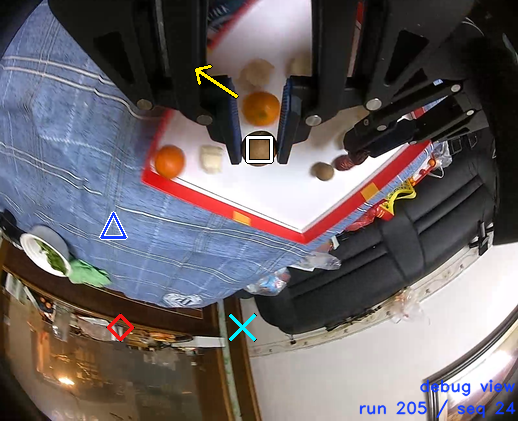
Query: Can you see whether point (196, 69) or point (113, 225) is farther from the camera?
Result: Point (113, 225) is further.
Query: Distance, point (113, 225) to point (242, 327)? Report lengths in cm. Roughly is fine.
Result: approx 124 cm
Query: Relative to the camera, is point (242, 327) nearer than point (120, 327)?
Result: No
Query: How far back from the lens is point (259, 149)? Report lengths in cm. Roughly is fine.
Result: I'd estimate 10 cm.
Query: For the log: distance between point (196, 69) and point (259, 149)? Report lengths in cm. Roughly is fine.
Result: They're about 6 cm apart.
